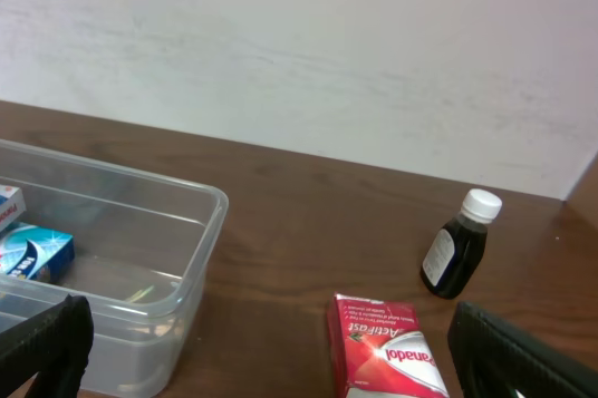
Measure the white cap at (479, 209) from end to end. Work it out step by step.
Physical span ≈ 2.9 cm
Edges: (474, 219), (488, 192)
Span in pixels = √((488 − 474)² + (219 − 192)²) = 30 px
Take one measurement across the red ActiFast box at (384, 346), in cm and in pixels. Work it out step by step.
Physical span ≈ 6.9 cm
Edges: (331, 346), (427, 346)
Span in pixels = 427 − 331 = 96 px
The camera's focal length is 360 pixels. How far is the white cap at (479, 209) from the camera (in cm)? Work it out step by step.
Distance from the camera = focal length × physical span / span in pixels = 360 × 2.9 / 30 = 34.8 cm
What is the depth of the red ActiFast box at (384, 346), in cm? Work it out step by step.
Distance from the camera = focal length × physical span / span in pixels = 360 × 6.9 / 96 = 25.9 cm
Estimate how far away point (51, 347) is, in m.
0.080
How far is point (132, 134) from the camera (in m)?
0.563
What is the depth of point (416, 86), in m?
0.556
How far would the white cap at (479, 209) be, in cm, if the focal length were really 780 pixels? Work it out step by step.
Distance from the camera = focal length × physical span / span in pixels = 780 × 2.9 / 30 = 75.4 cm
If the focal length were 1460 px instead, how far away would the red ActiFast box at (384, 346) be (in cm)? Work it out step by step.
Distance from the camera = focal length × physical span / span in pixels = 1460 × 6.9 / 96 = 104.9 cm
